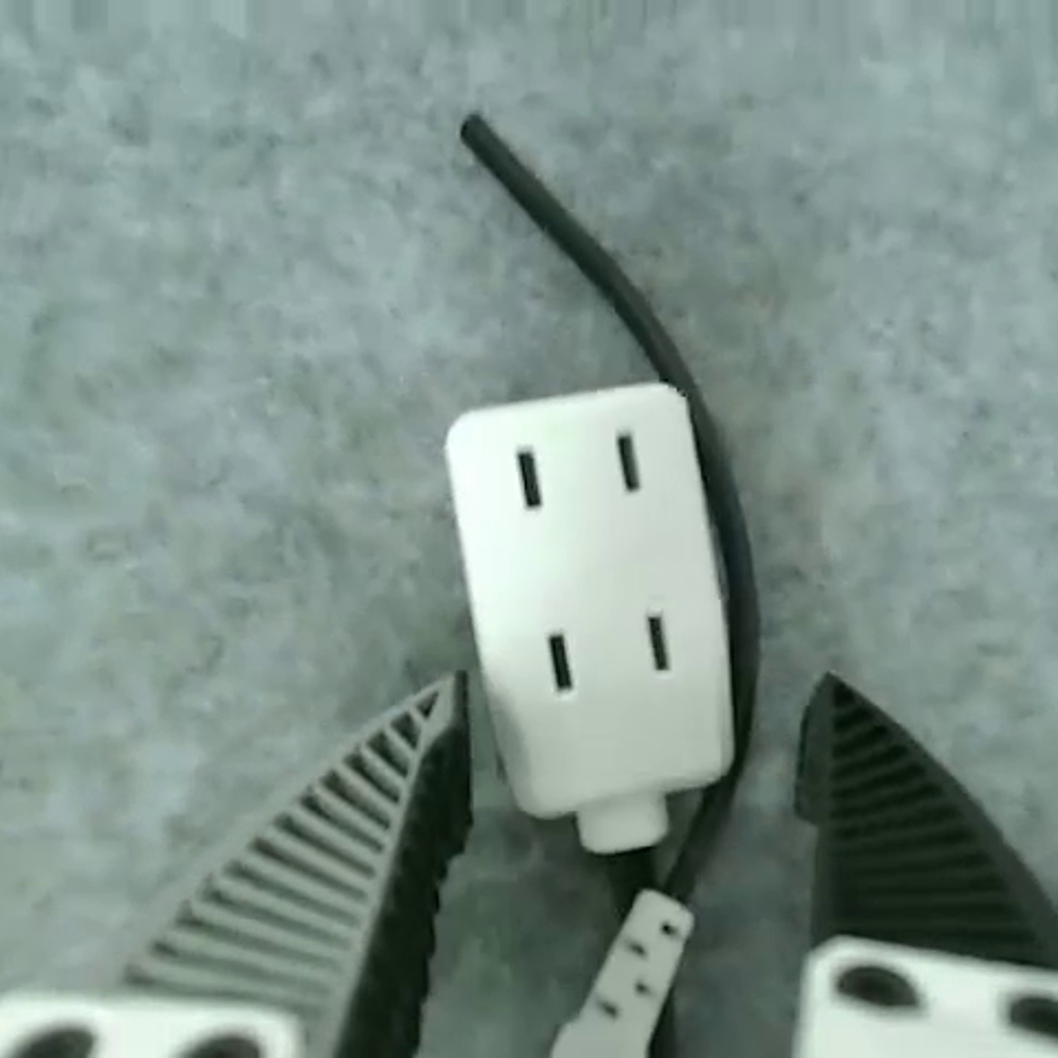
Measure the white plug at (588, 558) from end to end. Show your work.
Physical size ≈ 5.6 cm
Edges: (563, 398), (635, 847)
Size in pixels = √((635 − 563)² + (847 − 398)²) = 455 px
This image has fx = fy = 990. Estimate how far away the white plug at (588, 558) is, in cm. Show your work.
Distance from the camera = focal length × physical size / size in pixels = 990 × 5.6 / 455 = 12.2 cm
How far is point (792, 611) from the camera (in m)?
0.143
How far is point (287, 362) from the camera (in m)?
0.143
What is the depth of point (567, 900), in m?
0.129
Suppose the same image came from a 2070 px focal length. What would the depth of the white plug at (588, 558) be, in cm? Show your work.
Distance from the camera = focal length × physical size / size in pixels = 2070 × 5.6 / 455 = 25.5 cm
